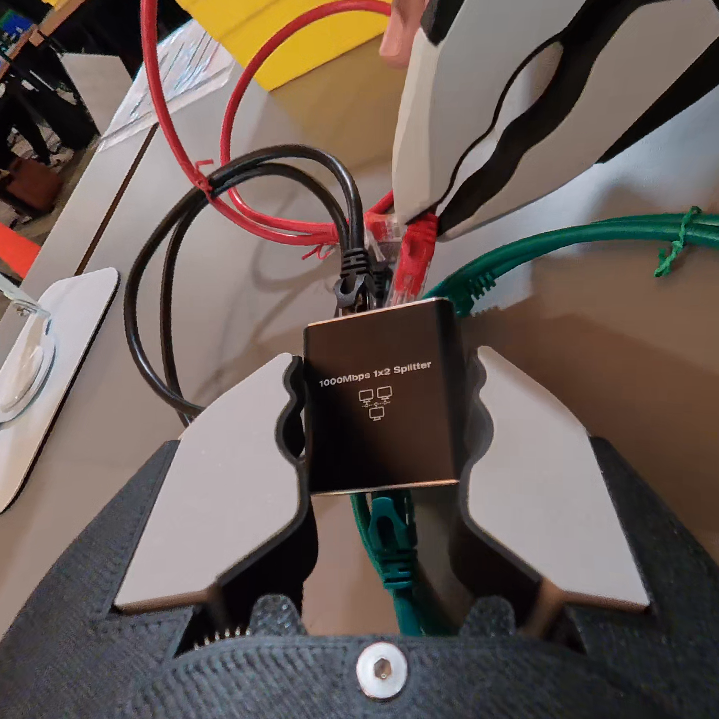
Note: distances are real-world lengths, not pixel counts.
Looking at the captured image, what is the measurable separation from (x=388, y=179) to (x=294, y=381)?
0.574 ft

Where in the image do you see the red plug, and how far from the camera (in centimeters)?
[412,261], 15.0 centimeters

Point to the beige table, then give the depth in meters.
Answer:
(649, 397), 0.127 meters

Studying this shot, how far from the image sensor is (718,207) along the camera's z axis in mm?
140

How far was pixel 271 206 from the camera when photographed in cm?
31.1

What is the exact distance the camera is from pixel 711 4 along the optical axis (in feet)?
0.334

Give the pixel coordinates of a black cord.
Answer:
(352, 272)

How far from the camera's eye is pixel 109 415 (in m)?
0.311

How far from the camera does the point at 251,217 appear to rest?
24.8cm

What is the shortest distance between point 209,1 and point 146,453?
32.1cm

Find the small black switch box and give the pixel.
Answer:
[379,402]

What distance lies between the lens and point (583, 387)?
0.140 meters

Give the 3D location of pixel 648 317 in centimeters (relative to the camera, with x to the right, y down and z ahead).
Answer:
(9.9, -1.4, 13.8)

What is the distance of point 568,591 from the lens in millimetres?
58

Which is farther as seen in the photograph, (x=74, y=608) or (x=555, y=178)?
(x=555, y=178)

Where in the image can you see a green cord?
(390, 549)

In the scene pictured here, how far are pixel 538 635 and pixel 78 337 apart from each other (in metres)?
0.431

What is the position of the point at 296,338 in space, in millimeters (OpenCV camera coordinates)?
(-33, -10, 236)

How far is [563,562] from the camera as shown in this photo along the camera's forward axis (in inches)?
2.44

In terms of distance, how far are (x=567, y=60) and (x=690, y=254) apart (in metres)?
0.075
